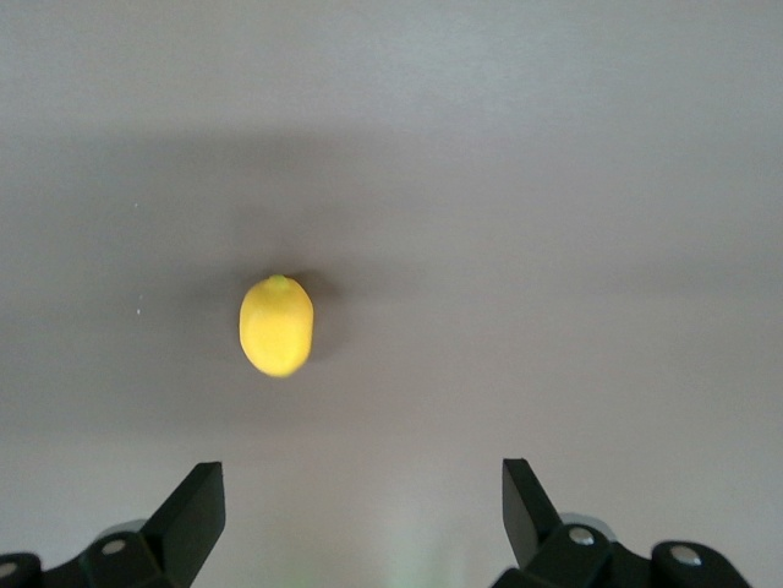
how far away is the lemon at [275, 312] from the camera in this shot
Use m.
Around 0.387 m.
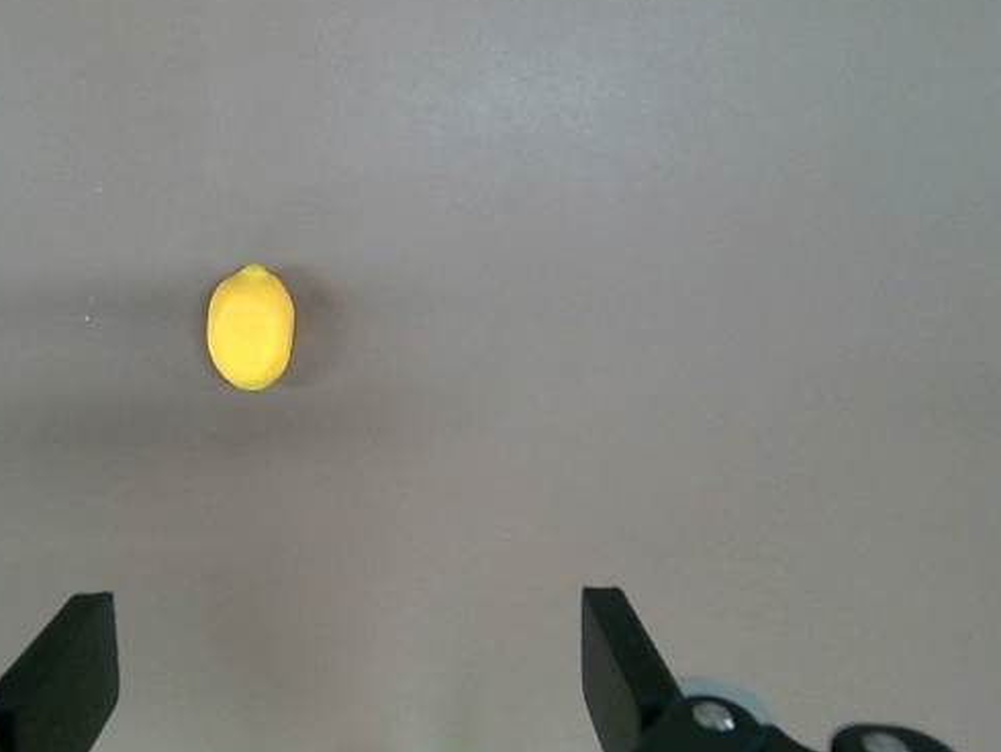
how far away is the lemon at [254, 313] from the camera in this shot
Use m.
Around 0.556 m.
